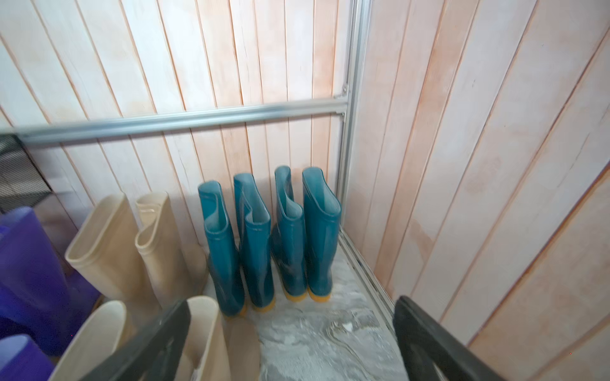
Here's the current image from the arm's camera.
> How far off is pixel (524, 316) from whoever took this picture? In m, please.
The depth is 0.284 m.
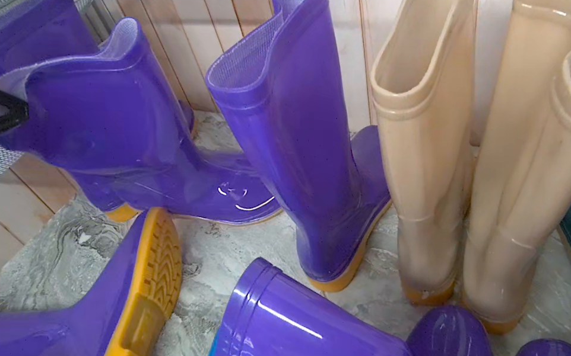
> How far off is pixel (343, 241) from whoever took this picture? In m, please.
The depth is 0.435 m.
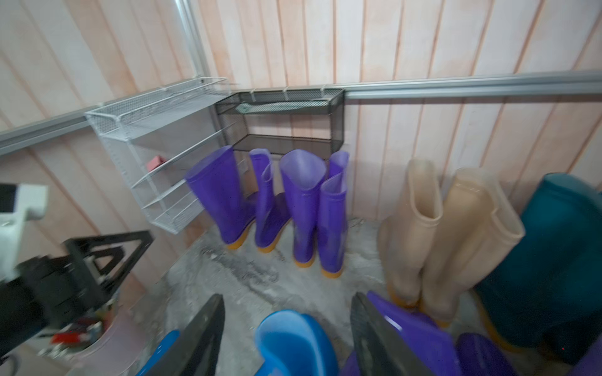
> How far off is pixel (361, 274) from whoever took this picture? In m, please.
The depth is 0.552 m.
